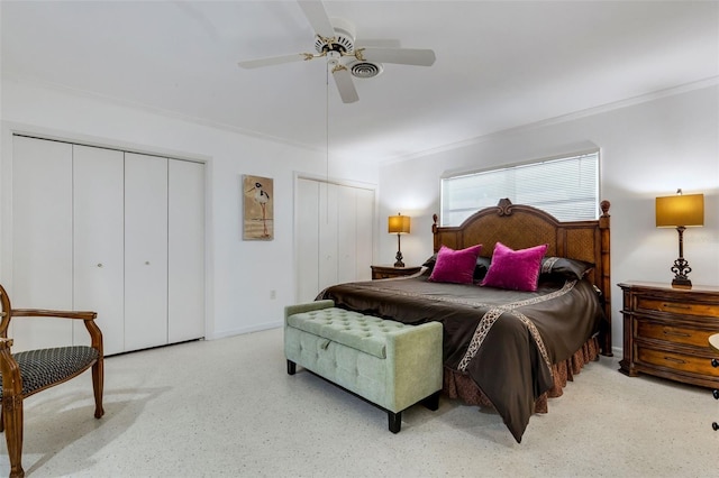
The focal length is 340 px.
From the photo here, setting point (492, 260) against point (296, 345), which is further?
point (492, 260)

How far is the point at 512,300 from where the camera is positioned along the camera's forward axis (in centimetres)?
254

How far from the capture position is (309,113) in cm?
358

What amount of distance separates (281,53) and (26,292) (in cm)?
295

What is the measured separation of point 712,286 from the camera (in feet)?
8.77

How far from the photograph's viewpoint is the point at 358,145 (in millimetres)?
4754

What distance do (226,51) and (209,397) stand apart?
247cm

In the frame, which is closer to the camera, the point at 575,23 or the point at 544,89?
the point at 575,23

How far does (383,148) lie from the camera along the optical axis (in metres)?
4.91

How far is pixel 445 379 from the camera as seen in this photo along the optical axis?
2330mm

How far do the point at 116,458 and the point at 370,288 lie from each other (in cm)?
202

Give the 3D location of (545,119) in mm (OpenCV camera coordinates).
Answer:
(2024, -1302, 3699)

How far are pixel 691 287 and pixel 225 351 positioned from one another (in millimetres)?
4087

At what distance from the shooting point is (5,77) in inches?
108

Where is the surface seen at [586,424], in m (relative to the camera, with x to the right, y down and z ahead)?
(1.36, 1.11, 2.04)

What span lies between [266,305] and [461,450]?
310 centimetres

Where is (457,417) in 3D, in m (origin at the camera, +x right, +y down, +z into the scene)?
(0.62, 1.13, 2.15)

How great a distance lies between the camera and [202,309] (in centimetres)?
392

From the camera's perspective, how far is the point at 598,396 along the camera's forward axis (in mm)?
2408

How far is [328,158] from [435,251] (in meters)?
2.08

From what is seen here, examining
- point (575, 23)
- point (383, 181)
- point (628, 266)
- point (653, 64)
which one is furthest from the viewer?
point (383, 181)

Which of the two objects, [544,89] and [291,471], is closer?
[291,471]

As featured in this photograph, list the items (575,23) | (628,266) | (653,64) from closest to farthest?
(575,23) < (653,64) < (628,266)
